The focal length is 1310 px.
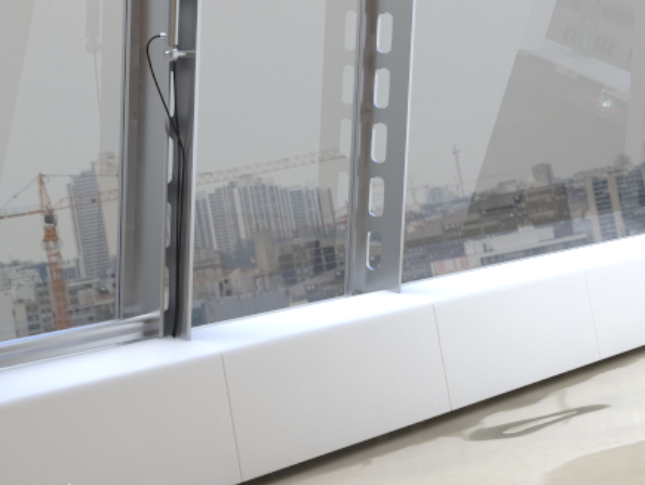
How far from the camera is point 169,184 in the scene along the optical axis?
5950 millimetres

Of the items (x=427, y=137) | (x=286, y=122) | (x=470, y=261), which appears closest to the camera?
(x=286, y=122)

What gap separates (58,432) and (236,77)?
205 cm

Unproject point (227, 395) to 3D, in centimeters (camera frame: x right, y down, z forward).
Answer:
(-42, 67, 585)

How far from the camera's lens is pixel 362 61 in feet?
23.1

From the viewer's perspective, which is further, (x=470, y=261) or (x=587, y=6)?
(x=587, y=6)

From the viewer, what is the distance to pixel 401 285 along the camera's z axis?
23.4 feet

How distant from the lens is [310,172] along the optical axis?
690 centimetres

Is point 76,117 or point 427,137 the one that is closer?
point 76,117

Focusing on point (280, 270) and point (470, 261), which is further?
point (470, 261)

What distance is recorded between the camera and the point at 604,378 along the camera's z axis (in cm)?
761

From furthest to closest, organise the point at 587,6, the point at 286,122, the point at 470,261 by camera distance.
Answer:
1. the point at 587,6
2. the point at 470,261
3. the point at 286,122

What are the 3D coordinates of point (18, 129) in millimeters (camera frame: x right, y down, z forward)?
(-1271, -473, 5507)

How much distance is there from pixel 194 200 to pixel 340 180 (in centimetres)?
139

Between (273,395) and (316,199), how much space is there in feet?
4.32

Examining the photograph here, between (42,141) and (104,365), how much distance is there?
0.98m

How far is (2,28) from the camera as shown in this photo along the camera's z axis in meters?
5.37

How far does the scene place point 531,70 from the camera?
8315 millimetres

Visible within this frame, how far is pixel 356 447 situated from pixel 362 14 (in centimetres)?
227

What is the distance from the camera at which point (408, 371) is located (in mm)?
6763

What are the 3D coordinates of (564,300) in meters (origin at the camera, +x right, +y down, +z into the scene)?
(1.45, 0.35, 7.90)

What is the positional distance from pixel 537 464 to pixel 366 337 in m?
1.46

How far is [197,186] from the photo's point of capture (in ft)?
20.7
